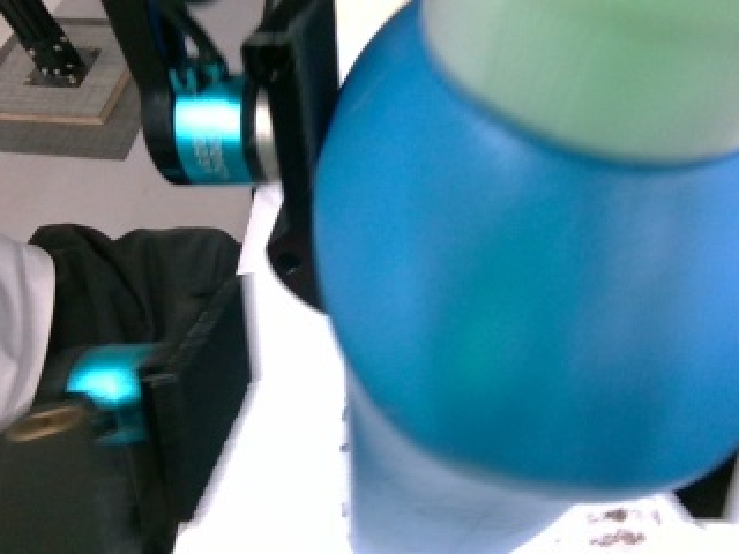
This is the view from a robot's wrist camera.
Prompt: Estimate the camera's range to the spot at pixel (322, 483). Roughly is fine. Tell me briefly.
Response: Depth: 29 centimetres.

Prompt: Work out how far the spot at pixel (45, 508) is from the camera's viewpoint. Roughly is fine. Tell me briefly.
Response: Depth: 6 centimetres.

Prompt: camera to the spot at pixel (280, 423) distance pls
Roughly is fine. Answer in a sentence.
Response: The spot at pixel (280, 423) sits about 31 centimetres away.

Prompt: Which one is less deep in the scene, the spot at pixel (128, 432) or the spot at pixel (366, 183)? Answer in a sentence.
Response: The spot at pixel (366, 183) is closest.

Prompt: How much larger is the depth of the spot at pixel (292, 358) than that of the spot at pixel (539, 469)? Roughly is fine. Tell me briefly.
Response: Looks like 27 centimetres.

